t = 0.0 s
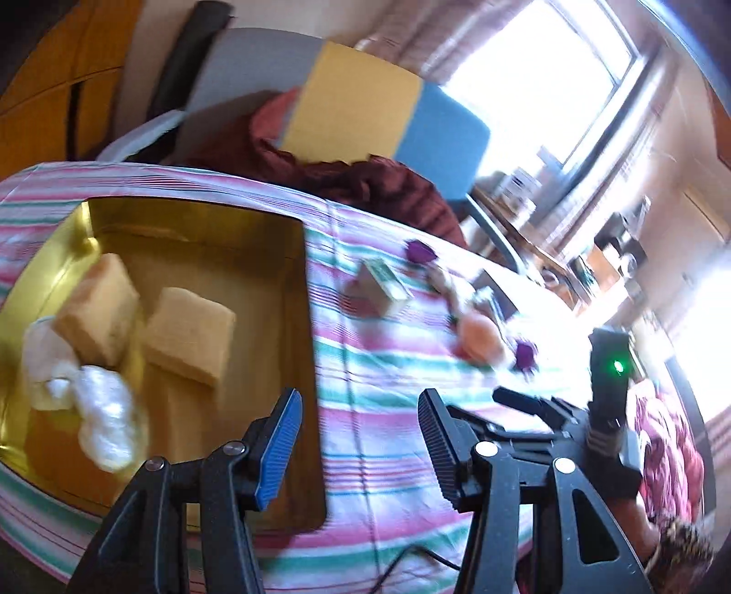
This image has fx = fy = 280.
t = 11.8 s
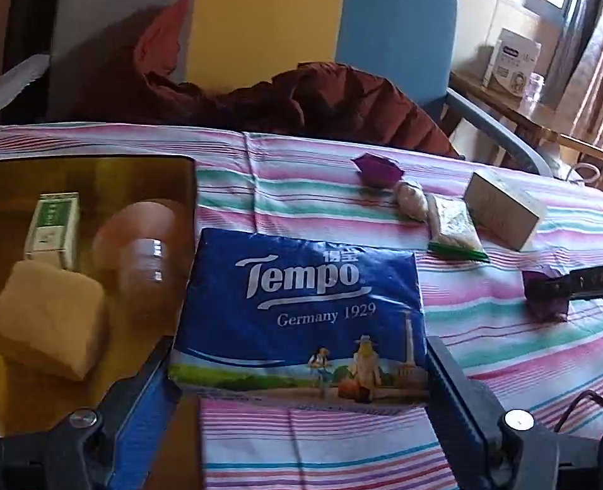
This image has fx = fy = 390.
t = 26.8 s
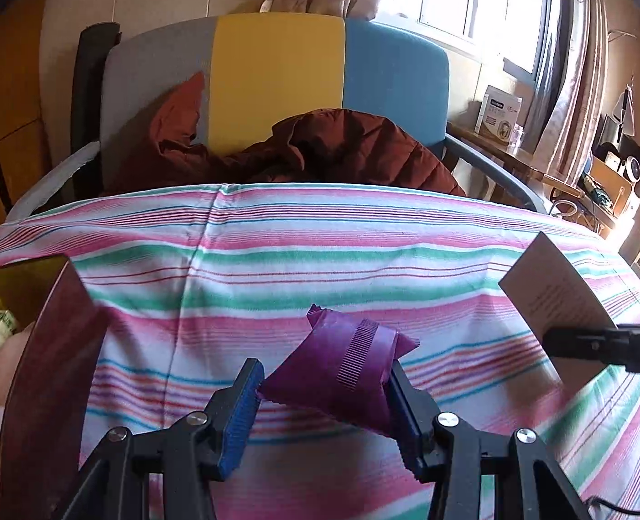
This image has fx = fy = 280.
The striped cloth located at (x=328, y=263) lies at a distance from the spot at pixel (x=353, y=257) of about 0.9in.
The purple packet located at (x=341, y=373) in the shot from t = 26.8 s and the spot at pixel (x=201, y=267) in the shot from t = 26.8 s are 5.3in apart.
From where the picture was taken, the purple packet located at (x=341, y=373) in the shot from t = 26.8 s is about 3.9in away.
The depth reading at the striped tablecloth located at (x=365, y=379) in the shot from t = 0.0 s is 9.9in.
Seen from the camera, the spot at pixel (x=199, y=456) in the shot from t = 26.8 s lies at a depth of 2.3in.
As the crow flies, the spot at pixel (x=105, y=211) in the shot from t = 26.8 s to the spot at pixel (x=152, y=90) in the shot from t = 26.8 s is 24.5in.
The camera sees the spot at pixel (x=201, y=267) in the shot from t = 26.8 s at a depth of 7.4in.
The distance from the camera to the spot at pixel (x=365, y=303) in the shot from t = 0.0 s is 12.6in.
